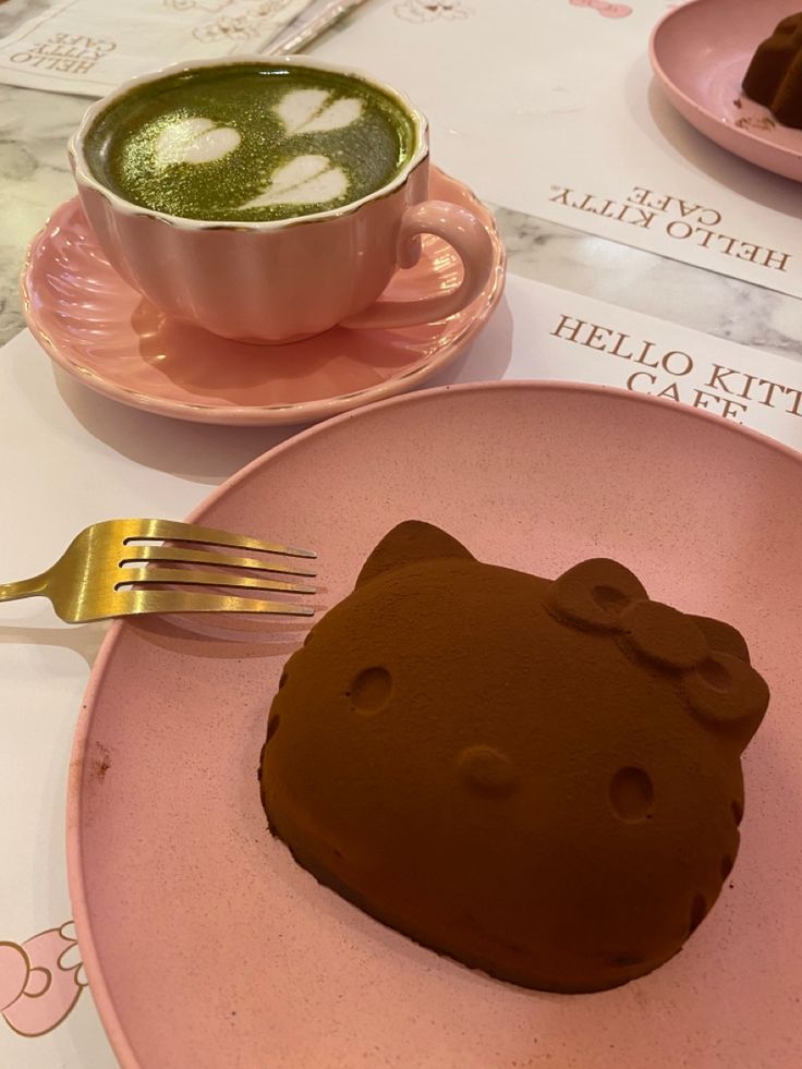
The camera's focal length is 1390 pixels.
Query: Let me know whether the spot at pixel (757, 624) is farther from the camera than 170 mm.
Result: yes
Query: Out of the hello kitty shaped cake at (517, 761) and the pink teacup, which is closer in?
Result: Between the hello kitty shaped cake at (517, 761) and the pink teacup, the one that comes first in depth is the hello kitty shaped cake.
Query: So is the cake bow detail further from the camera than 100 mm, would you say?
Result: yes
Query: Please report the distance between the lens and the pink plate at (238, 368).
Result: From the lens, the pink plate at (238, 368) is about 440 mm away.
